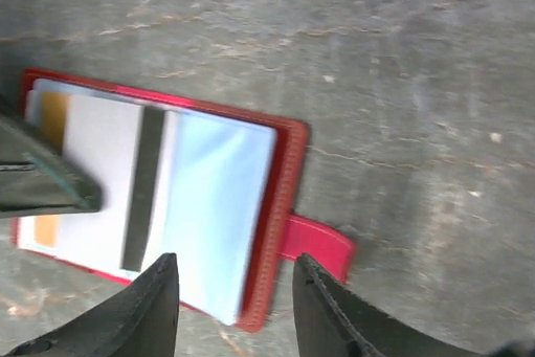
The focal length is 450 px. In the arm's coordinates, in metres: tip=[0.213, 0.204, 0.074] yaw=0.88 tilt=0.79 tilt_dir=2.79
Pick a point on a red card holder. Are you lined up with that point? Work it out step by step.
Red card holder: at (290, 236)
Where the gripper would land, going straight down: (282, 226)
Offset right in the image ~ 0.003 m
Offset up in the image ~ -0.005 m
Image right, in the arm's axes = (cos(yaw), sin(yaw)) = (cos(0.88), sin(0.88)) = (0.637, 0.771)
Image up, in the arm's axes = (-sin(yaw), cos(yaw)) = (-0.771, 0.637)
Move = offset right * image right + offset up * image up = 0.003 * (0.637, 0.771) + (-0.005) * (-0.771, 0.637) = (0.006, -0.001) m
New position = tip + move = (0.213, 0.204) + (0.006, -0.001) = (0.219, 0.203) m
Length of the move = sqrt(0.006**2 + (-0.001)**2) = 0.006 m
Lined up (within 0.02 m)? 0.006 < 0.02, so yes
